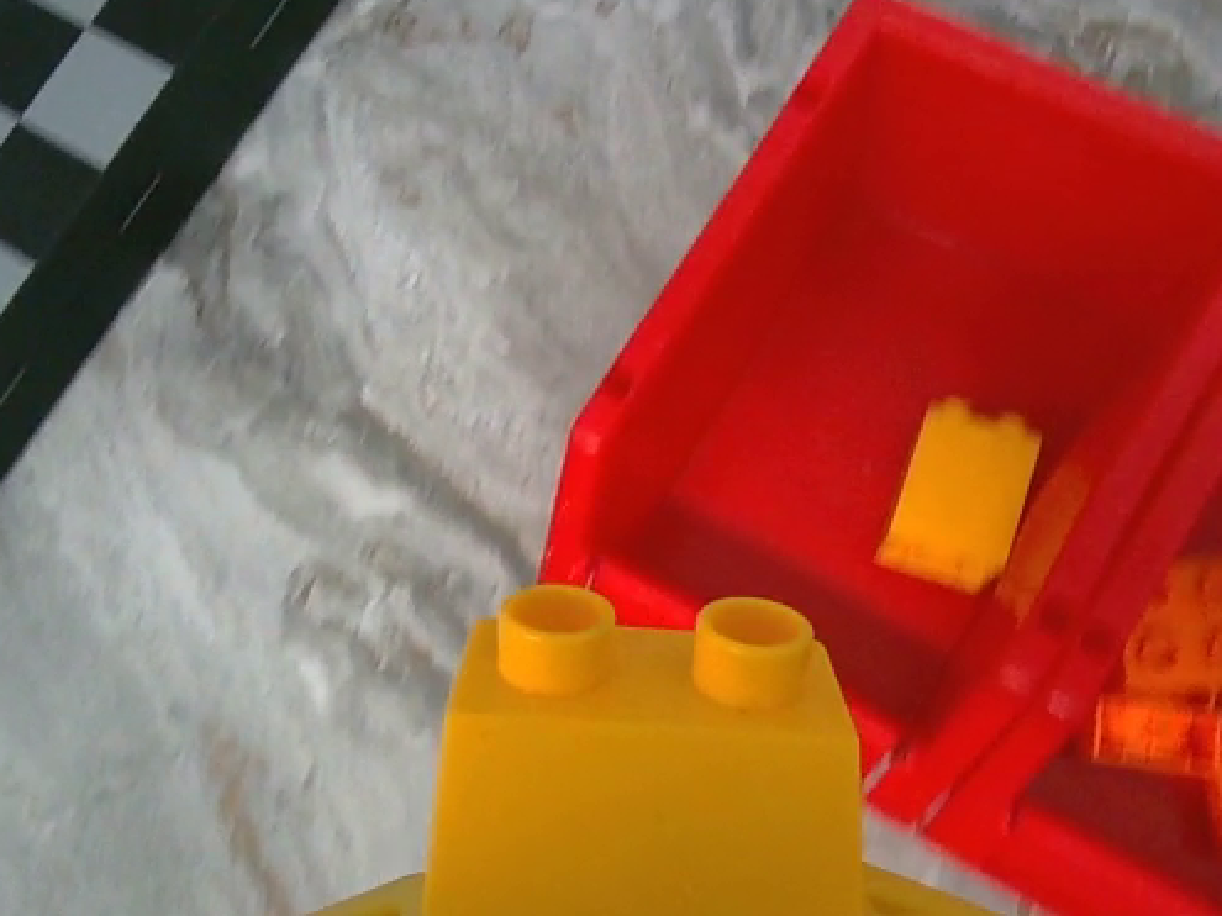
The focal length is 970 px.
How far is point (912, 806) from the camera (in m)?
0.24
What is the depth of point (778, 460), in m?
0.30
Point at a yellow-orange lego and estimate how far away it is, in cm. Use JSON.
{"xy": [973, 462], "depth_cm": 26.2}
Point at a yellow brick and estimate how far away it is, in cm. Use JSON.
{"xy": [645, 895], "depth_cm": 6.8}
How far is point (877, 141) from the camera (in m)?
0.28
